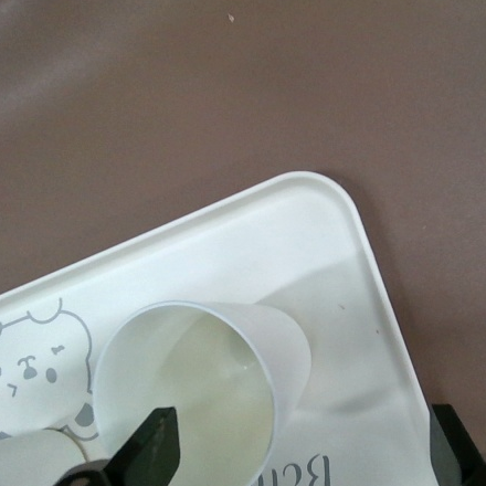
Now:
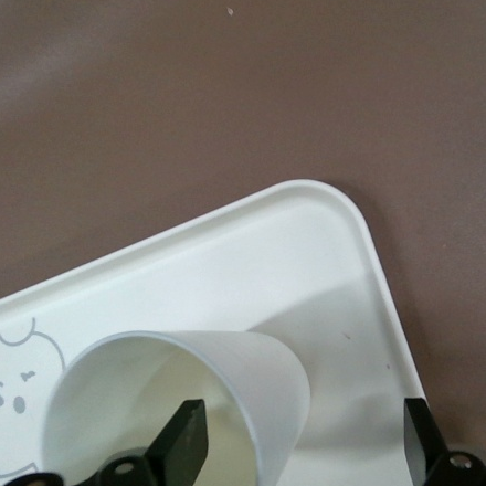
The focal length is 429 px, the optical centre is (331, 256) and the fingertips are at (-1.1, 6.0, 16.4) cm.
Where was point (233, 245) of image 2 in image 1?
[239, 230]
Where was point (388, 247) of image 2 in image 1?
[376, 229]
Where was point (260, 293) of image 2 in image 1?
[265, 271]
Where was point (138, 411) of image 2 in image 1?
[165, 374]
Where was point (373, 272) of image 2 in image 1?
[364, 251]
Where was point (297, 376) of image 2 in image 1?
[300, 340]
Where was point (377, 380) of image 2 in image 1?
[368, 344]
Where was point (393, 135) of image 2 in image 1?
[379, 130]
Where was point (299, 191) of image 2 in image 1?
[297, 181]
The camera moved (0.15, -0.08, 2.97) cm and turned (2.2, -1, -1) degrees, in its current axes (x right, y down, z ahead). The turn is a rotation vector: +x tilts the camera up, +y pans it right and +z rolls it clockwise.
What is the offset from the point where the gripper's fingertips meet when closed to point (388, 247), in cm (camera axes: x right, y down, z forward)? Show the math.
Same point in image 1: (376, 229)
Lens distortion: small
With the camera's turn undone = (376, 229) rotated by (-2.2, 1, 1) degrees = (384, 246)
Shift in x = 384 - 388 = -4 px, too small to triangulate
Depth by eye ~ 19.6 cm
Right of the camera = (x - centre x) * depth / focal length = (388 - 331) * 19.6 / 429 = 2.6 cm
Down from the camera = (y - centre y) * depth / focal length = (247 - 256) * 19.6 / 429 = -0.4 cm
From the fingertips = (right, down, depth) - fingertips = (2.6, -0.4, 19.6) - (-1.1, 6.0, 16.4) = (3.7, -6.4, 3.2) cm
Between the fingers? no
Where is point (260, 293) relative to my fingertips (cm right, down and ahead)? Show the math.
Same point in image 1: (265, 271)
Lens distortion: small
With the camera's turn undone = (265, 271) rotated by (-2.2, 1, 1) degrees = (272, 286)
Shift in x = 272 - 260 = 12 px
Pixels from centre = 272 - 331 = -59 px
Depth = (focal length * move right - pixels from centre * move ahead) / shift = (429 * 0.15 - (-59) * 2.97) / 12 = (64.35 - (-175.23)) / 12 = 239.58 / 12 = 20.0 cm
Right of the camera = (x - centre x) * depth / focal length = (260 - 331) * 20.0 / 429 = -3.3 cm
Down from the camera = (y - centre y) * depth / focal length = (293 - 256) * 20.0 / 429 = 1.7 cm
From the fingertips = (right, down, depth) - fingertips = (-3.3, 1.7, 20.0) - (-1.1, 6.0, 16.4) = (-2.2, -4.3, 3.6) cm
Between the fingers? no
